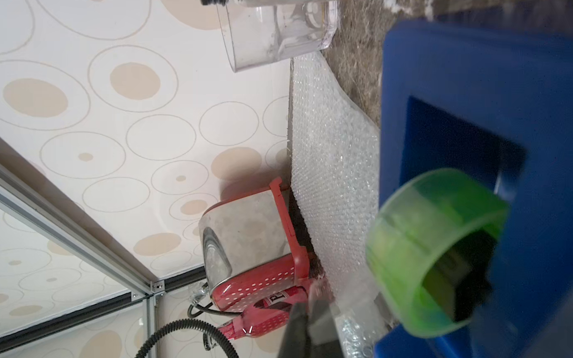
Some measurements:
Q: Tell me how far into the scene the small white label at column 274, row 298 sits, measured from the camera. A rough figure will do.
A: The camera is 52 centimetres from the small white label at column 274, row 298.
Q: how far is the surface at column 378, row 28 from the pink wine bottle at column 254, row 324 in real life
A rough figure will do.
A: Roughly 48 centimetres.
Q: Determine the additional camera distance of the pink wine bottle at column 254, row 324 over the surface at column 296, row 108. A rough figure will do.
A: Around 11 centimetres, I think.
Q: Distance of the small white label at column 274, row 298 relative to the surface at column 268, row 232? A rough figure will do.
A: Somewhere around 11 centimetres.
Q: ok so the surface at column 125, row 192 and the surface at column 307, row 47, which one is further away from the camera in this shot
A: The surface at column 125, row 192 is the farther one.
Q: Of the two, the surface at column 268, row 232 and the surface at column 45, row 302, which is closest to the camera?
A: The surface at column 268, row 232 is nearer.
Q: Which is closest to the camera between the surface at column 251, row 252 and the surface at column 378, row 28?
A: Pretty sure it's the surface at column 378, row 28.
